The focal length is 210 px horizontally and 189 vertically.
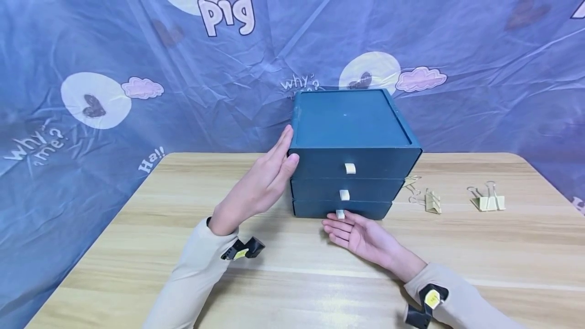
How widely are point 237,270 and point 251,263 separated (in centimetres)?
2.7

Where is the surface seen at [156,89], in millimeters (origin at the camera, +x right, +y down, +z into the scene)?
(-307, -195, 494)

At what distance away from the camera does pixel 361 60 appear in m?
0.430

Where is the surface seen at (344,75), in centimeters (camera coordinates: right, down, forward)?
(12.2, -21.3, 45.7)

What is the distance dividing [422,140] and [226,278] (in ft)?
1.920

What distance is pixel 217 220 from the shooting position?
0.907ft

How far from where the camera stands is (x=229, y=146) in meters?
0.622

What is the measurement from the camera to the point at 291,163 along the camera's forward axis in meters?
0.289

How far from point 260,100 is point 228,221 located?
349 mm

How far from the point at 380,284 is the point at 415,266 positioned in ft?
0.235

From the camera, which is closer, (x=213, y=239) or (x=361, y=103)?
(x=213, y=239)

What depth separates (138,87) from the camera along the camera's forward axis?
48.8 centimetres

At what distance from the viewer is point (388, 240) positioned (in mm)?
355

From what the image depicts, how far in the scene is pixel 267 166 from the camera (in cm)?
28.4

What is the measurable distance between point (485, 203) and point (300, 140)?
421mm

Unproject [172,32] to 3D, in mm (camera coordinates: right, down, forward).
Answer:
(-217, -278, 400)

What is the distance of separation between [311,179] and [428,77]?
34.8 cm

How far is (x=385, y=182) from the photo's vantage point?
1.152ft

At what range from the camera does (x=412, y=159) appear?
0.305 m

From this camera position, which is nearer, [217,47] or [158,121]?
[217,47]

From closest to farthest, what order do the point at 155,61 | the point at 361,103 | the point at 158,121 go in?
the point at 361,103
the point at 155,61
the point at 158,121

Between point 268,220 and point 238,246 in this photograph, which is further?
point 268,220

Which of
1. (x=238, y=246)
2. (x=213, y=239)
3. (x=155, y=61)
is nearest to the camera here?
(x=213, y=239)
